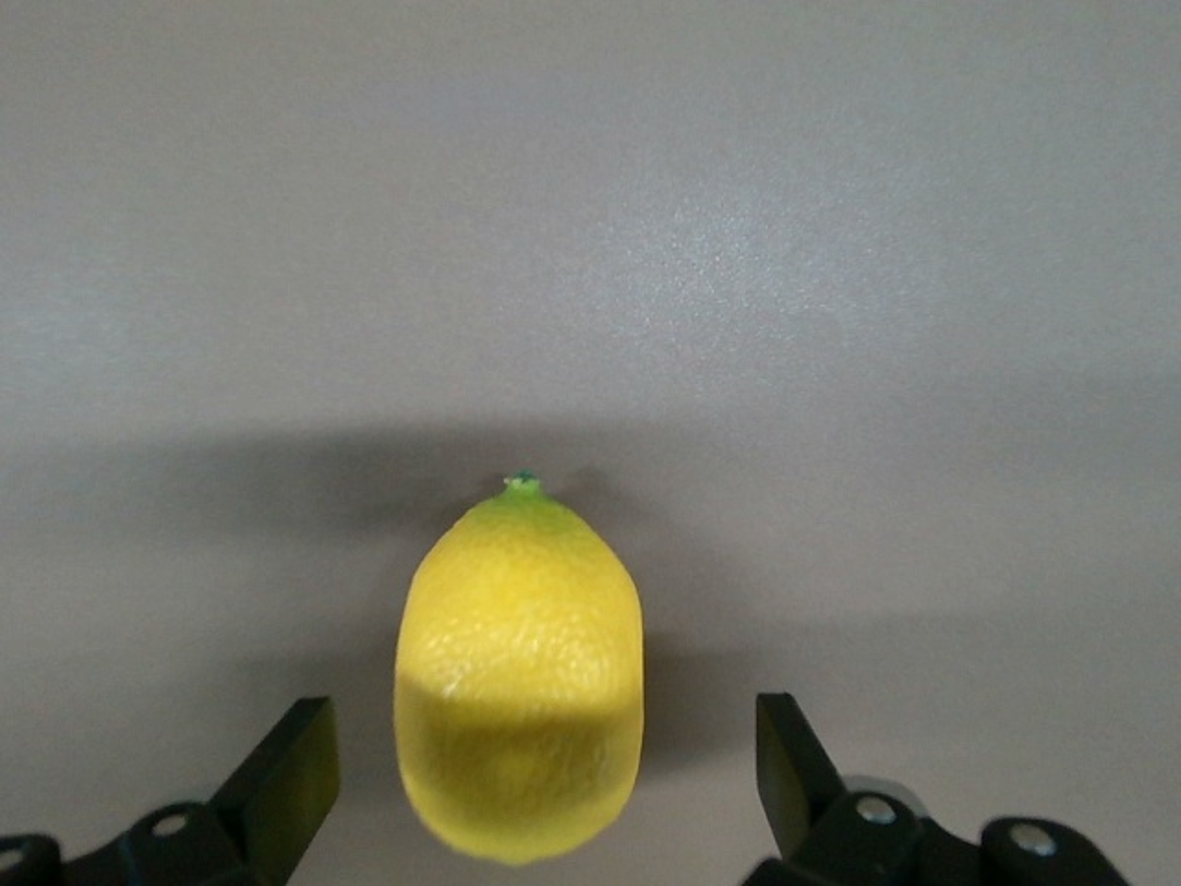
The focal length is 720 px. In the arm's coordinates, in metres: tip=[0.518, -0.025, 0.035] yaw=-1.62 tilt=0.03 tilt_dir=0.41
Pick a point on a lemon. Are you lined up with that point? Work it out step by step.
Lemon: at (521, 682)
Where the gripper would land: (547, 705)
Gap right in the image: about -0.004 m
Gap up in the image: about 0.013 m
Image right, in the arm's axes = (cos(yaw), sin(yaw)) = (cos(-1.62), sin(-1.62)) = (-0.049, -0.999)
Image up, in the arm's axes = (-sin(yaw), cos(yaw)) = (0.999, -0.049)
Move = gap right * image right + gap up * image up = -0.004 * (-0.049, -0.999) + 0.013 * (0.999, -0.049) = (0.013, 0.003) m
Target = tip + move = (0.518, -0.025) + (0.013, 0.003) = (0.531, -0.022) m
Distance to move = sqrt(0.013^2 + 0.003^2) = 0.013 m
Lined up (within 0.02 m)? 0.013 < 0.02, so yes
